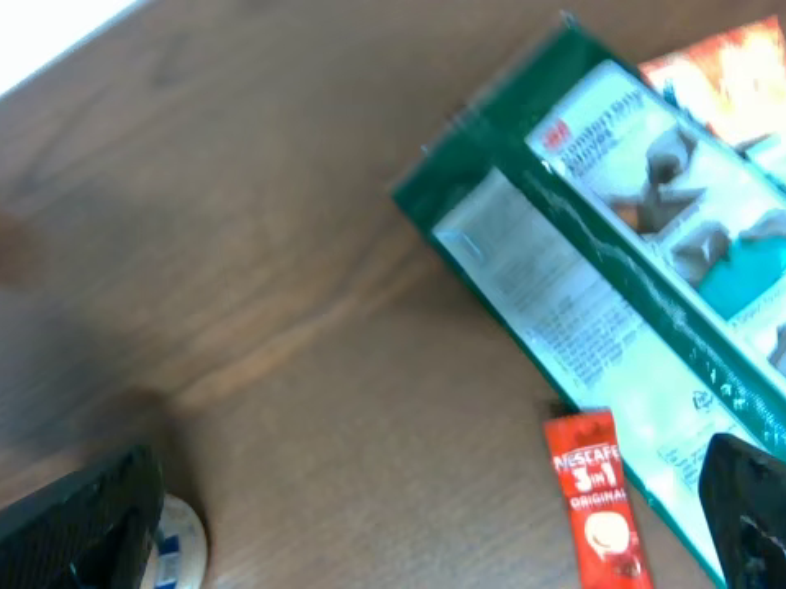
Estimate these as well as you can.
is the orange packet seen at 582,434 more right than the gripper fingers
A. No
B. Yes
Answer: B
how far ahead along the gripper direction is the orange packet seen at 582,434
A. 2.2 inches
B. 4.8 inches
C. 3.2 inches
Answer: B
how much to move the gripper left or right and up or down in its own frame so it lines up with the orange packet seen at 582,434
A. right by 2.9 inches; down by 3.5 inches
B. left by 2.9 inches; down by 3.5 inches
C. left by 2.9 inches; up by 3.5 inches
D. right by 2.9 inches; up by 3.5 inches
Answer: A
